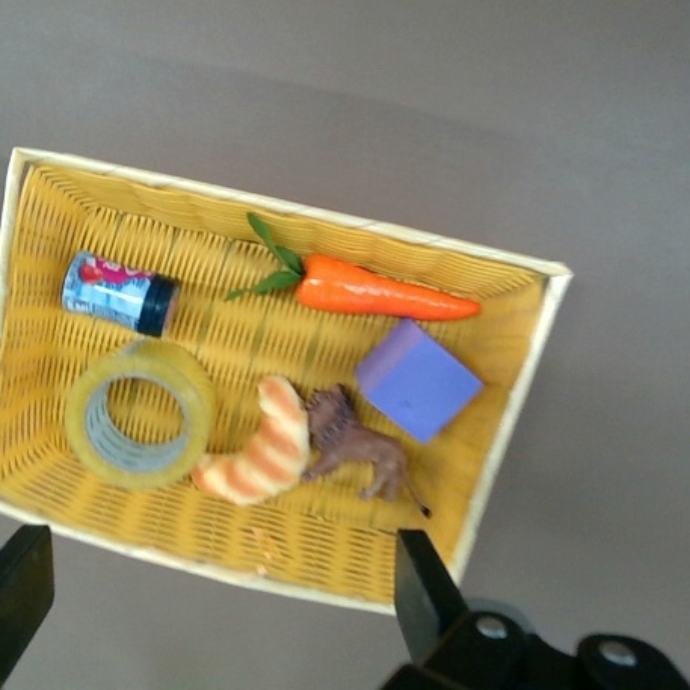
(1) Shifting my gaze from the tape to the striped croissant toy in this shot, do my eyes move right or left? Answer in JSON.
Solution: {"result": "right"}
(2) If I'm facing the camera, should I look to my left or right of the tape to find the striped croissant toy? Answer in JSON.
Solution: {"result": "left"}
